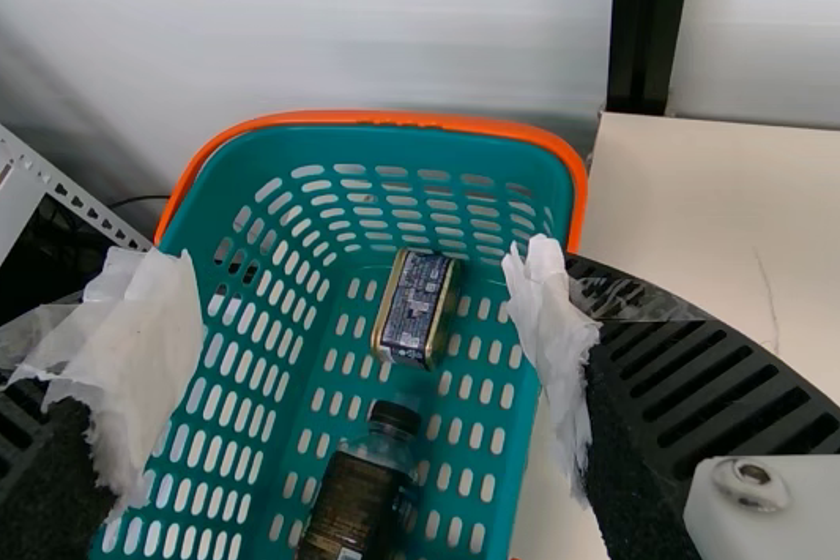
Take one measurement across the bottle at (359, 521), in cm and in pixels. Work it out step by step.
Physical size ≈ 6.2 cm
Edges: (314, 505), (394, 533)
Size in the image = sqrt((394 - 314)^2 + (533 - 505)^2) = 85 px
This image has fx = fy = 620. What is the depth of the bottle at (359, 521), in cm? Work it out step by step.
Distance = focal length * physical size / size in the image = 620 * 6.2 / 85 = 45.2 cm
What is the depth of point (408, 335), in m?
0.500
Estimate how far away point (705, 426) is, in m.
0.080
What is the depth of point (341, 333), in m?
0.575
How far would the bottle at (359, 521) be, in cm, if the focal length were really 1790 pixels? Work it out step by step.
Distance = focal length * physical size / size in the image = 1790 * 6.2 / 85 = 130.6 cm
